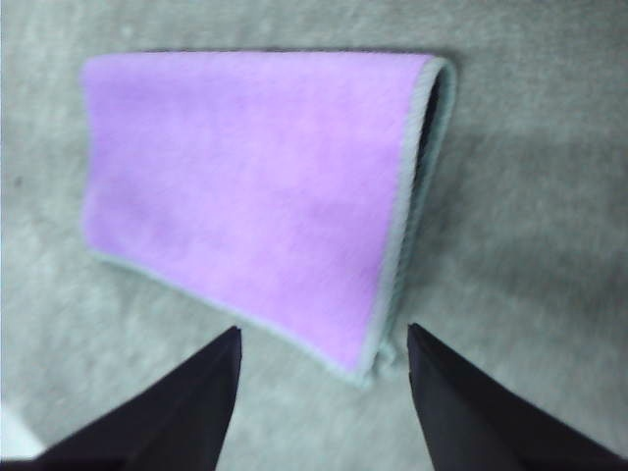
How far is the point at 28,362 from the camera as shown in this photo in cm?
35.4

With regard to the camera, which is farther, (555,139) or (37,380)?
(37,380)

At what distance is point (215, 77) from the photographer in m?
0.216

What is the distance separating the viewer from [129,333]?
27.5cm

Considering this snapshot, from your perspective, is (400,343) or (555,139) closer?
(555,139)

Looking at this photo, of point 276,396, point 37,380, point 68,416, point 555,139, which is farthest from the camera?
point 37,380

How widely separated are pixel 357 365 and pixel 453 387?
0.085 metres

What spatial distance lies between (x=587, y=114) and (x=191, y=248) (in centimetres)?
18.4

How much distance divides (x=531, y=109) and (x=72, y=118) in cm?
31.3

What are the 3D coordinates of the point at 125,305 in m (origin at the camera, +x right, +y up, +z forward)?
(-0.124, -0.045, 0.280)

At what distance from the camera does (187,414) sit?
0.278 ft

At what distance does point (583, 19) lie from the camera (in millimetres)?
139

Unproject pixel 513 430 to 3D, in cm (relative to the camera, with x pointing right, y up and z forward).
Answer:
(3.1, -3.2, 7.4)

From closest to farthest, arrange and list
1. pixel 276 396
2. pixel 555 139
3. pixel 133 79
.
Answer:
pixel 555 139
pixel 276 396
pixel 133 79

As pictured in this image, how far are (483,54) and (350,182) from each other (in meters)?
0.065

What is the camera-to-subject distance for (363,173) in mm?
167

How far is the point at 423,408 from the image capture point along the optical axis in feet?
0.353

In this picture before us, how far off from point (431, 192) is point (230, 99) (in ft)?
0.356

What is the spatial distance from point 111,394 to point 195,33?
22.6 centimetres

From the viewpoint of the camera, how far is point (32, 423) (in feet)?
1.137

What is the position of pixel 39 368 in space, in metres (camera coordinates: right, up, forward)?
(-0.217, -0.103, 0.342)

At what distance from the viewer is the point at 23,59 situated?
0.382 meters

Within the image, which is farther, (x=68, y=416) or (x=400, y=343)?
(x=68, y=416)
